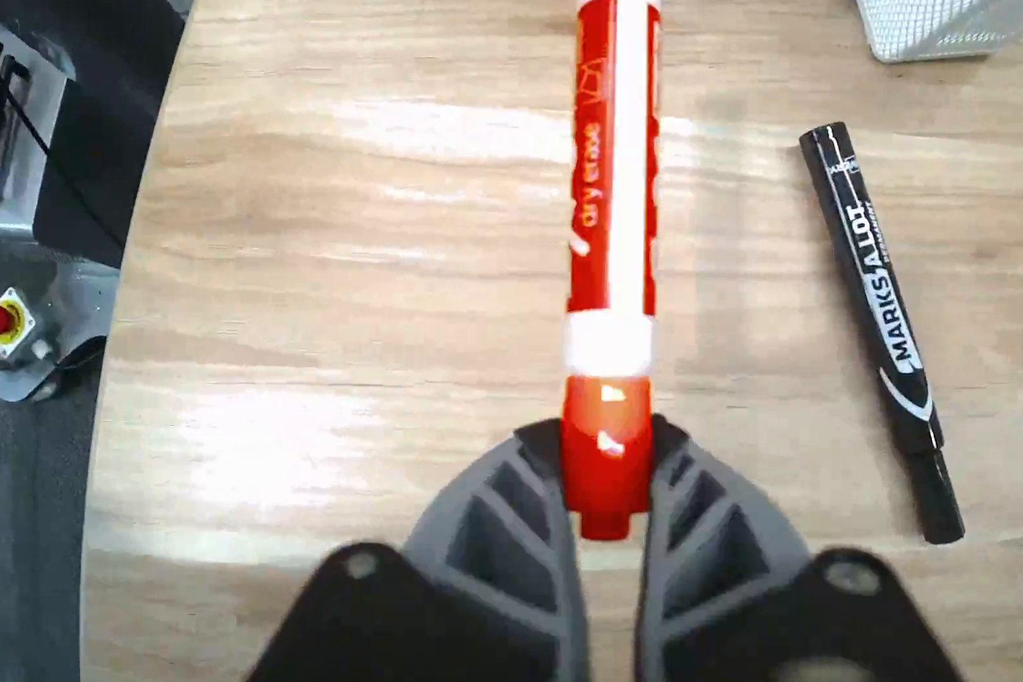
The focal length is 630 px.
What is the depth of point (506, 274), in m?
0.233
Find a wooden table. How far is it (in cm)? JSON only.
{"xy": [356, 69], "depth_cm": 24.0}
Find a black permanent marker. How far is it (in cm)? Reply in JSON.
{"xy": [876, 327], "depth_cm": 23.0}
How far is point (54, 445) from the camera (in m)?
0.846
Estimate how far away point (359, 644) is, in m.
0.062
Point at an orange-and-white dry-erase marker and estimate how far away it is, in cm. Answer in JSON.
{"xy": [614, 168], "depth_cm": 11.5}
